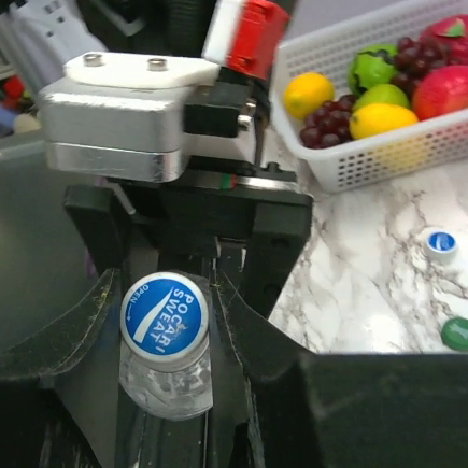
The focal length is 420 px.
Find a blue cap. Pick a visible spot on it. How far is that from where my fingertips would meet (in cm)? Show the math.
Where the fingertips would meet: pixel (168, 278), depth ~ 14.9 cm
Blue cap: pixel (165, 314), depth ~ 13.1 cm
Forward = object depth - fingertip depth = 13.1 - 14.9 = -1.8 cm
Right of the fingertips ~ 0.0 cm
Down from the fingertips ~ 0.9 cm
Distance = sqrt(forward**2 + right**2 + down**2) = sqrt((-1.8)**2 + 0.0**2 + 0.9**2) = 2.0 cm
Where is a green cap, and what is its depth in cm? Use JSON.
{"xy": [458, 332], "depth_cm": 37.8}
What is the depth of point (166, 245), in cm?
23.1
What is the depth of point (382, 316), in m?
0.422
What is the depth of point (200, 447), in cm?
39.8
